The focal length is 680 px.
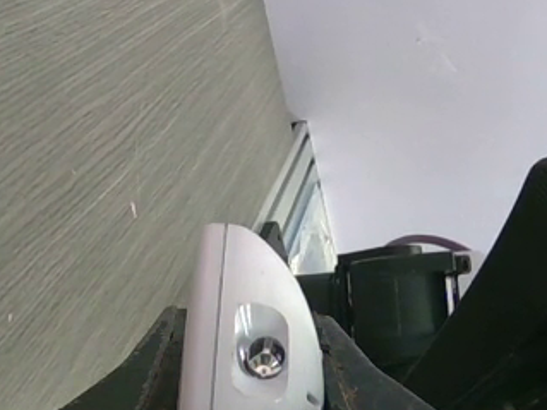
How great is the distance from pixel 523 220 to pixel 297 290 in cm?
5.7

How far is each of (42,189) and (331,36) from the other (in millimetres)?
457

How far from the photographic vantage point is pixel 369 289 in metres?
0.42

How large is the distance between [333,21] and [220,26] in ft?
0.62

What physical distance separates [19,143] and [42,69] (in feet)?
0.13

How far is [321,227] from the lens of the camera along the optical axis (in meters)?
0.74

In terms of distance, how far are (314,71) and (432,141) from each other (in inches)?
5.69

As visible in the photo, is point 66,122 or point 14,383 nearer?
point 14,383

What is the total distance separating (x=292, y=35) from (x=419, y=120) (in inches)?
6.20

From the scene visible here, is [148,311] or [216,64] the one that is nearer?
[148,311]

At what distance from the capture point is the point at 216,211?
455mm

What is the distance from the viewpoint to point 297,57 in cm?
68.6

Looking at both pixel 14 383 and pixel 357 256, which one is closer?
pixel 14 383

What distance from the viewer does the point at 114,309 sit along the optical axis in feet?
1.02

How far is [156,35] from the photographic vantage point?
397 millimetres

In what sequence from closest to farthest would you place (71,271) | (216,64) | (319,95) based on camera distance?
(71,271)
(216,64)
(319,95)

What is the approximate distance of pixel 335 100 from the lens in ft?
2.31

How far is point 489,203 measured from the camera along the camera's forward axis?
0.74 m

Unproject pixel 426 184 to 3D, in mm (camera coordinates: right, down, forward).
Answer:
(166, -22, 738)

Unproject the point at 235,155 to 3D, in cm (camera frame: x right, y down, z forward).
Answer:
(-2.8, -3.7, 50.8)

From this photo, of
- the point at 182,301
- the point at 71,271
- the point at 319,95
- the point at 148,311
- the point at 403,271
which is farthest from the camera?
the point at 319,95

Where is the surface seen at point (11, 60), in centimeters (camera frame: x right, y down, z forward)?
(-10.1, -5.6, 26.2)

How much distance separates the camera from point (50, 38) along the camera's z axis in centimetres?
29.0
